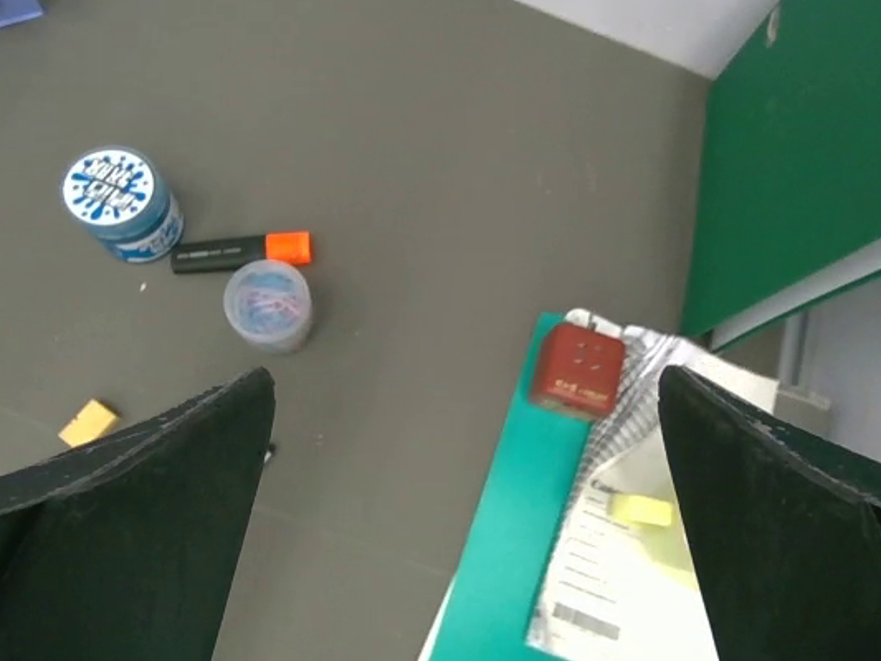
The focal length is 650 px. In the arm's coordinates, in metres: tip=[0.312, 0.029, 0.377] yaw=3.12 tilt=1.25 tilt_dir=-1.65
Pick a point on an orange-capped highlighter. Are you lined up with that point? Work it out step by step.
Orange-capped highlighter: pixel (219, 253)
Where the gripper would land if it went straight down: (385, 492)
Error right in the image ≈ -0.140 m
Error up in the image ≈ 0.174 m
Image right, in the arm's axes = (cos(yaw), sin(yaw)) = (cos(3.12), sin(3.12)) = (-1.000, 0.022)
Image up, in the arm's axes = (-sin(yaw), cos(yaw)) = (-0.022, -1.000)
Move = error right · image right + error up · image up = -0.140 · (-1.000, 0.022) + 0.174 · (-0.022, -1.000) = (0.136, -0.177) m
Target = tip + move = (0.312, 0.029) + (0.136, -0.177) = (0.448, -0.148) m
Distance to move = √(0.136² + (-0.177)²) = 0.223 m
Lined up (within 0.02 m)? 0.223 ≥ 0.02, so no
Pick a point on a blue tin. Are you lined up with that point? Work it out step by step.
Blue tin: pixel (114, 194)
Where the gripper would land if it went straight down: (385, 492)
Error right in the image ≈ -0.202 m
Error up in the image ≈ 0.190 m
Image right, in the arm's axes = (cos(yaw), sin(yaw)) = (cos(3.12), sin(3.12)) = (-1.000, 0.022)
Image up, in the arm's axes = (-sin(yaw), cos(yaw)) = (-0.022, -1.000)
Move = error right · image right + error up · image up = -0.202 · (-1.000, 0.022) + 0.190 · (-0.022, -1.000) = (0.198, -0.194) m
Target = tip + move = (0.312, 0.029) + (0.198, -0.194) = (0.510, -0.165) m
Distance to move = √(0.198² + (-0.194)²) = 0.277 m
Lined up (within 0.02 m)? 0.277 ≥ 0.02, so no
